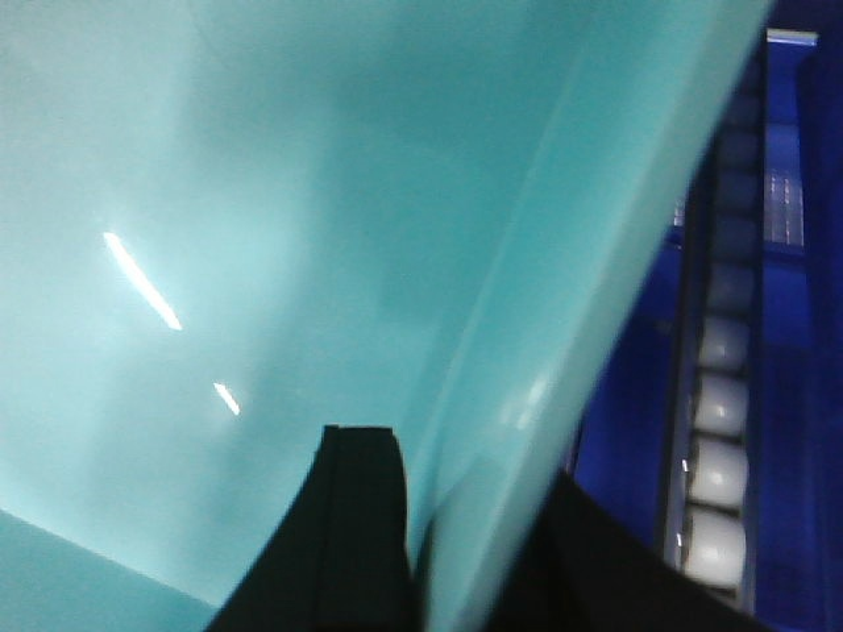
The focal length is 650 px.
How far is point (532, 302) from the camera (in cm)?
11.6
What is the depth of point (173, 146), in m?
0.177
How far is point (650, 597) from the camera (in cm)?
6.6
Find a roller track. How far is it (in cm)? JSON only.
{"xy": [721, 423], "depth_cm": 31.3}
